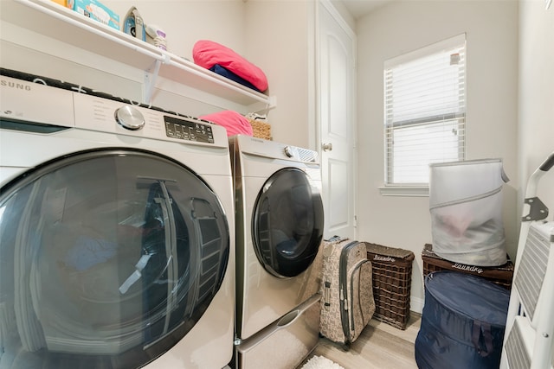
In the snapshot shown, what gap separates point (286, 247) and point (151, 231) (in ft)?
1.78

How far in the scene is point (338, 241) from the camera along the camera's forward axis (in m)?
1.42

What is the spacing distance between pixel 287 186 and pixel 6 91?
2.65ft

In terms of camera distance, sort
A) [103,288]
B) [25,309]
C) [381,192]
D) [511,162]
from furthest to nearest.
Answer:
[381,192]
[511,162]
[103,288]
[25,309]

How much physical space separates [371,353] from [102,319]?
1.34 meters

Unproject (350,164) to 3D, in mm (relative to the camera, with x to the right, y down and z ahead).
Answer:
(658, -179, 1927)

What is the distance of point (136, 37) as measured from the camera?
1083 mm

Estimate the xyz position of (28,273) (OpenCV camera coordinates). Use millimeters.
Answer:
(-470, 169, 406)

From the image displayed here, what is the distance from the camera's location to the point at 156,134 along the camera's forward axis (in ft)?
1.93

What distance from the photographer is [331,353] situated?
1200mm

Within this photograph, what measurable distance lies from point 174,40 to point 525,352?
2.06m

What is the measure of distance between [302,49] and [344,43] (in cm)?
63

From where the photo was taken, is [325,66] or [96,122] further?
[325,66]

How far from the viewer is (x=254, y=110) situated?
5.76ft

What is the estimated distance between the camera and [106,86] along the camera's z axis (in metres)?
1.10

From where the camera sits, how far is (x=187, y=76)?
129cm

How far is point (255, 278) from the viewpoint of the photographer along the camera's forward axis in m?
0.82

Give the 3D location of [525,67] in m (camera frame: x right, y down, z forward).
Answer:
(1.32, -0.62, 1.14)

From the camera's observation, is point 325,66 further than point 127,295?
Yes

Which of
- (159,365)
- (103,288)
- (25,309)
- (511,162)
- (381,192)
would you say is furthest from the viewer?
(381,192)

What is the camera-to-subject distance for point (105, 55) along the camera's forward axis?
1.09 m

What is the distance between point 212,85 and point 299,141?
0.69 meters

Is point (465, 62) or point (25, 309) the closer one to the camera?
point (25, 309)
